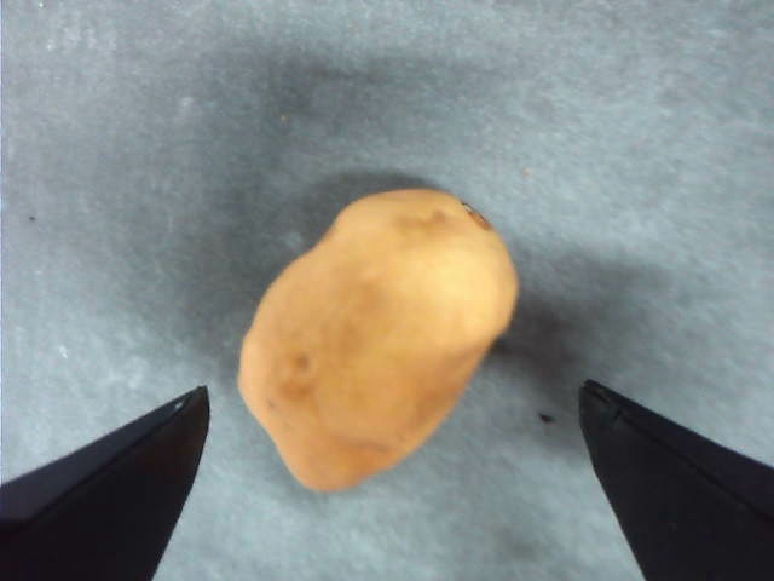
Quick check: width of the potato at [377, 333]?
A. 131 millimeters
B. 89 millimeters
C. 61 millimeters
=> C.
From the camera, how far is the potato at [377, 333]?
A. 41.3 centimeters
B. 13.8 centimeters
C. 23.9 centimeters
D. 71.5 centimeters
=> B.
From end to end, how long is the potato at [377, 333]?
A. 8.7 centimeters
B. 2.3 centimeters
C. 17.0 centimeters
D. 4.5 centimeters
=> A.
